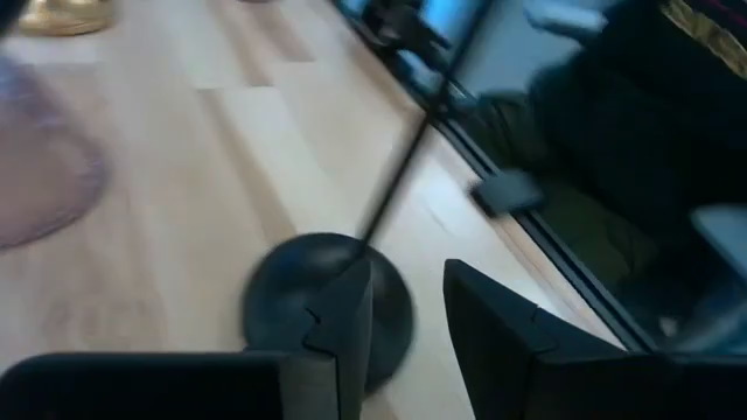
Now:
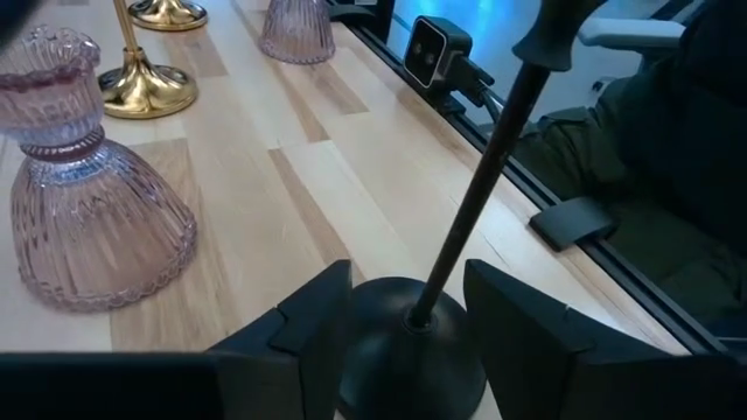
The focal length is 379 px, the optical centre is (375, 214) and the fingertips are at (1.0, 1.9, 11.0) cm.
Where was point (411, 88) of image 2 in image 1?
[364, 42]
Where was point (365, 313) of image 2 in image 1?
[294, 268]
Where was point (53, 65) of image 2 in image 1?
out of view
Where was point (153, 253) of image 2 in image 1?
[46, 189]
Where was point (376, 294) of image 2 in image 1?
[307, 250]
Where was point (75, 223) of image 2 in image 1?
out of view
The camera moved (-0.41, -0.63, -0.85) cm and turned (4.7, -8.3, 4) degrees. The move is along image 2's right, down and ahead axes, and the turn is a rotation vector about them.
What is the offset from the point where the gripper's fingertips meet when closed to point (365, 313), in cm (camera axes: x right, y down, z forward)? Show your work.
In image 1: (294, 268)
Lens distortion: small
With the camera's turn undone = (294, 268) rotated by (-4.7, 8.3, -4) degrees = (354, 302)
Disparity in x = 354 - 365 = -11 px
Pixels from centre = 354 - 375 = -21 px
Depth = (focal length × move right - pixels from centre × move ahead) / disparity = (379 × (-0.41) - (-21) × (-0.85)) / (-11) = (-155.39 - 17.85) / (-11) = -173.24 / (-11) = 15.7 cm
Right of the camera = (x - centre x) × depth / focal length = (365 - 375) × 15.7 / 379 = -0.4 cm
Down from the camera = (y - centre y) × depth / focal length = (313 - 214) × 15.7 / 379 = 4.1 cm
Offset = (right, down, depth) - fingertips = (-0.4, 4.1, 15.7) - (1.0, 1.9, 11.0) = (-1.4, 2.2, 4.7) cm
Between the fingers? no
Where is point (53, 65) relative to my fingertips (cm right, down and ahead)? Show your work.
In image 1: out of view, so can't triangulate
Depth ≈ 11.1 cm
Right of the camera ≈ -9.6 cm
Down from the camera ≈ -4.4 cm
Offset = (right, down, depth) - fingertips = (-9.6, -4.4, 11.1) - (1.0, 1.9, 11.0) = (-10.6, -6.3, 0.1) cm
Between the fingers? no
